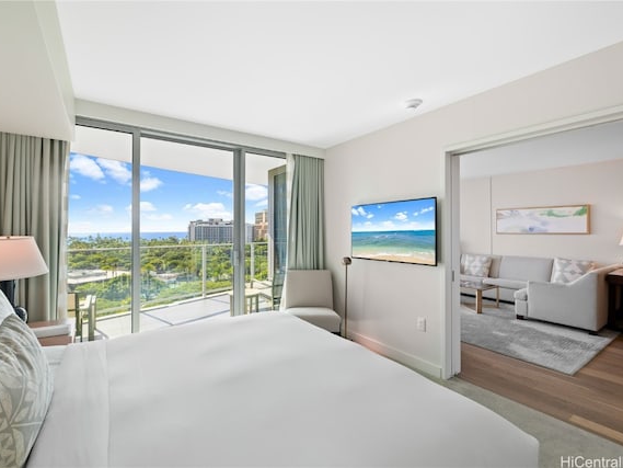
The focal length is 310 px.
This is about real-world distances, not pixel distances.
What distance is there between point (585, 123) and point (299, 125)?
231 centimetres

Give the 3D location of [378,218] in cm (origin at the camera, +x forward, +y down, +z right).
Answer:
(346, -17, 73)

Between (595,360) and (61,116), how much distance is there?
208 inches

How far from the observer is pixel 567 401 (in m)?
2.55

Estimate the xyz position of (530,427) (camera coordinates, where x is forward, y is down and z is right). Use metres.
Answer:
(2.21, 1.34, 1.51)

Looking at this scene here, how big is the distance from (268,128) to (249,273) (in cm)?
172

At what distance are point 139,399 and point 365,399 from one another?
2.98 feet

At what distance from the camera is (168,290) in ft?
10.9

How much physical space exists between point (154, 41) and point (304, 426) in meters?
2.19

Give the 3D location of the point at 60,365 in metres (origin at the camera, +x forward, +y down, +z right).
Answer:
(1.48, 0.65, -1.23)

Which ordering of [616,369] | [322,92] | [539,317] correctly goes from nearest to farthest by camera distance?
[322,92]
[616,369]
[539,317]

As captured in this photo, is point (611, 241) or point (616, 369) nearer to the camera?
point (616, 369)

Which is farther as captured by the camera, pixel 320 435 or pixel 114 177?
pixel 114 177

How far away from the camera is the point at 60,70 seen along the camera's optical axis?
5.82 ft

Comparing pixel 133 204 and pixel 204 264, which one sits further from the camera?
pixel 204 264

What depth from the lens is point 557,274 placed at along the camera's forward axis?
17.3 ft

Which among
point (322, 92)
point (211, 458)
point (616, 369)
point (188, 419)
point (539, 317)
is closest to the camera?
point (211, 458)

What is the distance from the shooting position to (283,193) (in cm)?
407

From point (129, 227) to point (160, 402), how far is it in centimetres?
227

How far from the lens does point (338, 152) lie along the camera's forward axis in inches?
160

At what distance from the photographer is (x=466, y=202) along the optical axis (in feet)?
22.8

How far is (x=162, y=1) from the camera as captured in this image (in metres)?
1.53

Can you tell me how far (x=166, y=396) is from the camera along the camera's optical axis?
1.25 metres
